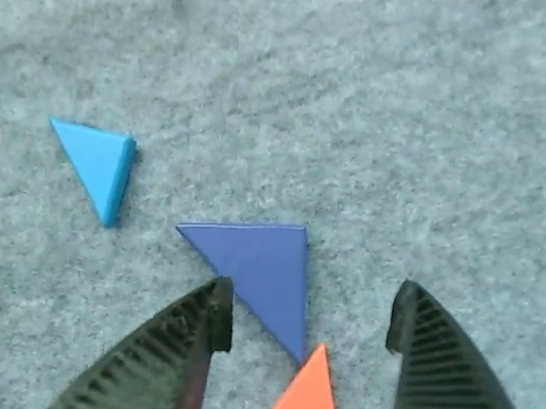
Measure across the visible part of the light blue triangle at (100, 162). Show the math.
Real span: about 2.4 cm
Endpoints: (77, 174), (135, 145)
Span in pixels = sqrt((135 - 77)^2 + (174 - 145)^2) = 65 px
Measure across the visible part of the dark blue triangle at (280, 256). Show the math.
Real span: about 3.2 cm
Endpoints: (238, 295), (305, 234)
Span in pixels = sqrt((305 - 238)^2 + (295 - 234)^2) = 91 px
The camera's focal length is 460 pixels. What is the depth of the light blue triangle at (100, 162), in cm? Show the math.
Depth = focal length * real span / span in pixels = 460 * 2.4 / 65 = 17.0 cm
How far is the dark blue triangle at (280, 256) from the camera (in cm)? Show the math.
Depth = focal length * real span / span in pixels = 460 * 3.2 / 91 = 16.2 cm
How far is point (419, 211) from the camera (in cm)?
16.5
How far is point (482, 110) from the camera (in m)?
0.17
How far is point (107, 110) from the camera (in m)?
0.18
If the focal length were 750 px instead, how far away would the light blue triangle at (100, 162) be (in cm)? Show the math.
Depth = focal length * real span / span in pixels = 750 * 2.4 / 65 = 27.7 cm
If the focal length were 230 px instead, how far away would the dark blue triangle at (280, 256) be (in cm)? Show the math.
Depth = focal length * real span / span in pixels = 230 * 3.2 / 91 = 8.1 cm
